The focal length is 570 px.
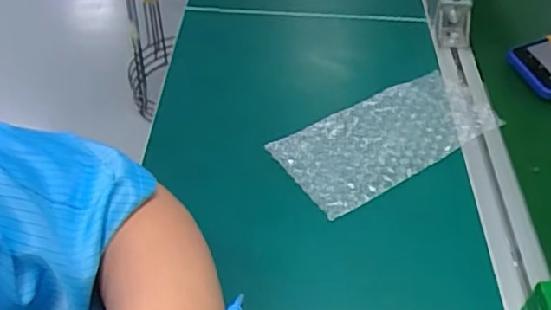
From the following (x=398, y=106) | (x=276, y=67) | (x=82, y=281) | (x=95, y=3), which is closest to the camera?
(x=82, y=281)

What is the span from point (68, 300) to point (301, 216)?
225 mm

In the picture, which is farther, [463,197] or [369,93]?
[369,93]

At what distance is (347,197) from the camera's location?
48.9cm

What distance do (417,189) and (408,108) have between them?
105 millimetres

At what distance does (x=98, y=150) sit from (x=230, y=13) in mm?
366

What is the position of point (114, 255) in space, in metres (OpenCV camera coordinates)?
(-0.091, 0.056, 0.322)

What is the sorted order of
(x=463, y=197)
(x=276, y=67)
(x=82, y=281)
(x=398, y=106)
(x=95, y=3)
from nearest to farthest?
(x=82, y=281) < (x=463, y=197) < (x=398, y=106) < (x=276, y=67) < (x=95, y=3)

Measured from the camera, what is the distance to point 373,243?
1.532 ft

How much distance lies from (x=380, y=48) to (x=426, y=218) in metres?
0.262

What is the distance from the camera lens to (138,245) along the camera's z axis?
1.082 ft

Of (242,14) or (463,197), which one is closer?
(463,197)

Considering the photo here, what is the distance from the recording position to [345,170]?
0.511 metres

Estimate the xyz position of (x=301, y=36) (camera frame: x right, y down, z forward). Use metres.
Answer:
(0.031, -0.139, 0.672)

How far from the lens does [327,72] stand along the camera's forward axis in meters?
0.640

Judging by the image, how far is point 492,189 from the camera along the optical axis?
501 mm

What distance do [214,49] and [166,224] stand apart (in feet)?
1.128

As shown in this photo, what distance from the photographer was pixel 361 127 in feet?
1.803

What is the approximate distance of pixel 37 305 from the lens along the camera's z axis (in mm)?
308

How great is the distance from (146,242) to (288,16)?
1.405 ft

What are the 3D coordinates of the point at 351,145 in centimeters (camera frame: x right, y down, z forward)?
(7.0, -0.8, 53.0)

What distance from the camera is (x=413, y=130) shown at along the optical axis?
549mm

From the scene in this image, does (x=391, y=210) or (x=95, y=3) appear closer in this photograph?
(x=391, y=210)
